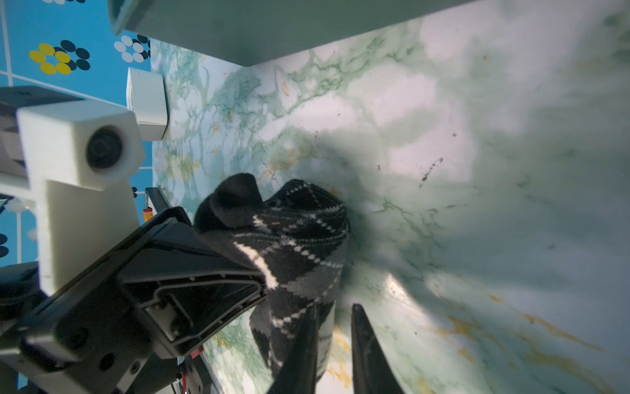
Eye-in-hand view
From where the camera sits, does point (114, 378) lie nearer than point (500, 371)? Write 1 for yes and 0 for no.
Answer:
0
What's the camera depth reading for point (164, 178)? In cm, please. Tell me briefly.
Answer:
I'd say 40.0 cm.
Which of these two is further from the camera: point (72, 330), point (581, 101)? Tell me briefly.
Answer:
Point (72, 330) lies farther out.
